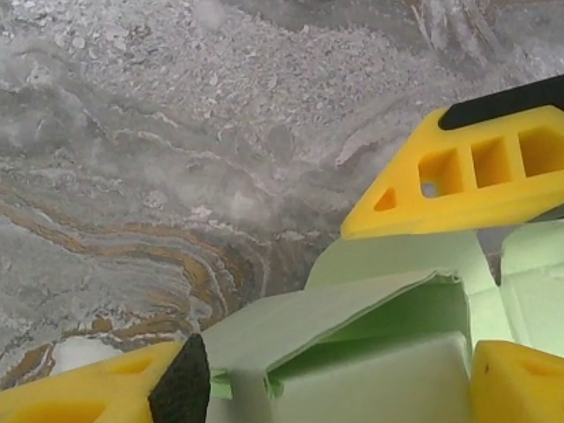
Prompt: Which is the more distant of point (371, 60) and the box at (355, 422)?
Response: point (371, 60)

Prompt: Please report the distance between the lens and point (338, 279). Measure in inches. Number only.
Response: 7.3

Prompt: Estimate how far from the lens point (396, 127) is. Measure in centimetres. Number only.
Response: 22.0

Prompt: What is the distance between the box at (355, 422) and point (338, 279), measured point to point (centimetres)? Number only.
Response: 10.0

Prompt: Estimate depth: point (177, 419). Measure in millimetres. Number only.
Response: 84

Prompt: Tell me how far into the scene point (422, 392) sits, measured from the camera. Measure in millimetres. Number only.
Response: 90

